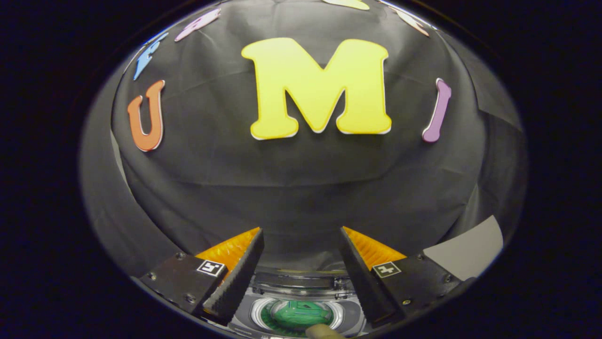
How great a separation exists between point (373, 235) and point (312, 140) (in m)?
0.568

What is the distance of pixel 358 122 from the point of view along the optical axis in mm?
334

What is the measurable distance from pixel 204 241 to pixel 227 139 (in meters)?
0.748

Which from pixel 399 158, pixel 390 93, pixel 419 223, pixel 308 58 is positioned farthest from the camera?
pixel 419 223

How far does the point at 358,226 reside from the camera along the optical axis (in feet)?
1.804

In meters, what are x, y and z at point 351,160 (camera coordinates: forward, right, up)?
(0.398, 0.124, 0.033)

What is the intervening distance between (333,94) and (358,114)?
0.265 ft

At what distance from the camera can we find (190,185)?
0.426 metres

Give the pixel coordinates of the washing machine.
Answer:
[345, 314]

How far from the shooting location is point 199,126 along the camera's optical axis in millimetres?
325

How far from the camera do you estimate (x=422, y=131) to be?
354mm

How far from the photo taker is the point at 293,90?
0.950 feet

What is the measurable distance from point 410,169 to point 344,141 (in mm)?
280

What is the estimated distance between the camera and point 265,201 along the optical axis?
465 mm

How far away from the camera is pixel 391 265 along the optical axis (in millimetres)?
65

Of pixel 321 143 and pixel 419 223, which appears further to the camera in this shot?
pixel 419 223

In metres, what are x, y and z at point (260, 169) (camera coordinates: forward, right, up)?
(0.403, -0.121, 0.004)

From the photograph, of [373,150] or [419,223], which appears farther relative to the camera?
[419,223]
